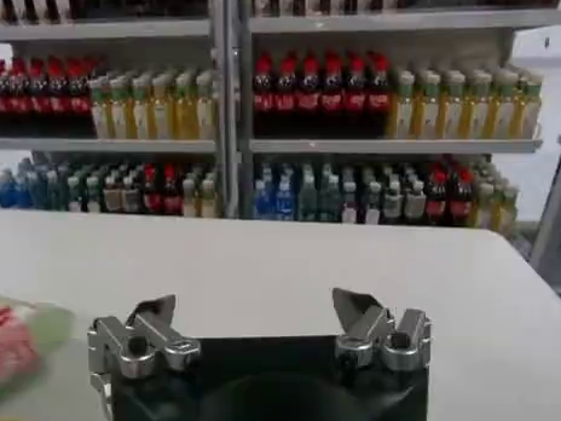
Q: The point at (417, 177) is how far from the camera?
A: Estimated at 143 centimetres.
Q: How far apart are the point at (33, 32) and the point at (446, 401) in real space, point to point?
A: The distance is about 146 centimetres.
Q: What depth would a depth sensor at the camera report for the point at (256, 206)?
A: Approximately 138 centimetres.
